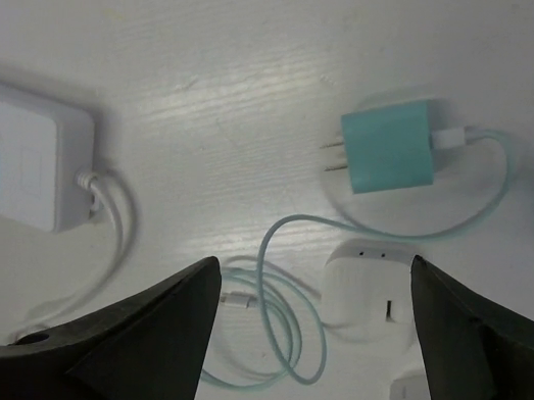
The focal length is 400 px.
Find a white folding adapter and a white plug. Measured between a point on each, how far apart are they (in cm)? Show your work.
White folding adapter: pixel (44, 138), depth ≈ 23.2 cm
White plug: pixel (366, 309), depth ≈ 23.9 cm
Difference across the image ≈ 21.4 cm
Depth difference = 23.9 - 23.2 = 0.7 cm
Distance = √(difference across the image² + depth difference²) = √(21.4² + 0.7²) = 21.4 cm
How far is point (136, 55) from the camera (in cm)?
23.6
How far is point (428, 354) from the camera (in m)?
0.122
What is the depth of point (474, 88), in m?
0.204
